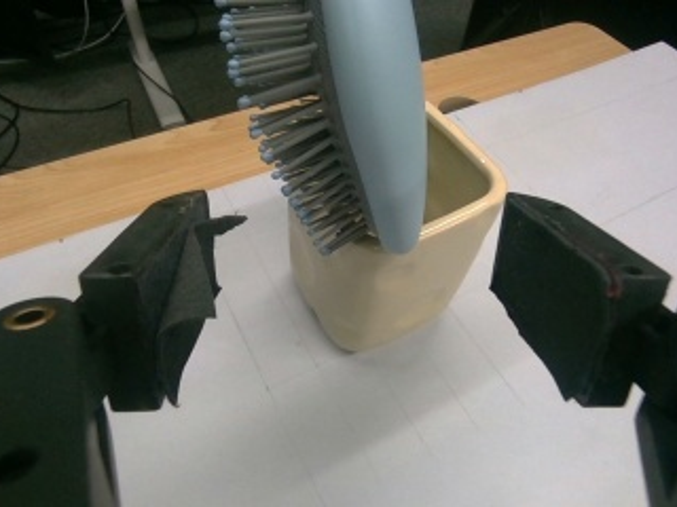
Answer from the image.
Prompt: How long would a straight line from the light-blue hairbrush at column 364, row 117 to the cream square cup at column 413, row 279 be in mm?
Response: 112 millimetres.

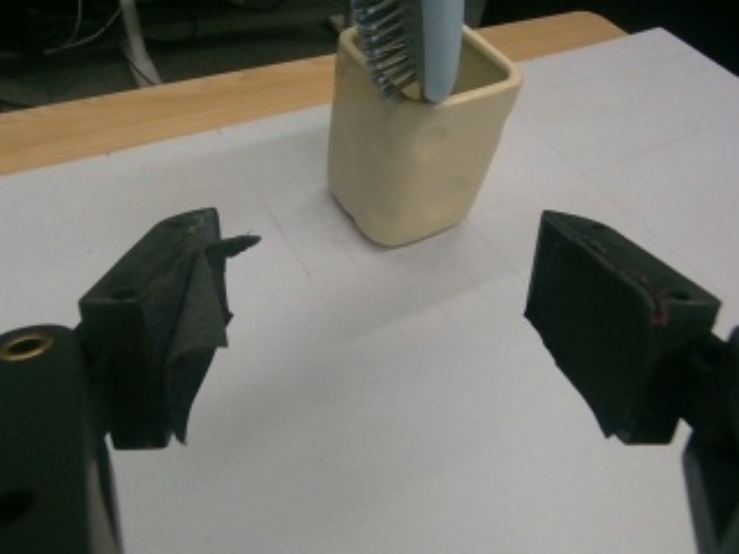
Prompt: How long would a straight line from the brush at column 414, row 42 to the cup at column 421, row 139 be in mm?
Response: 56 millimetres.

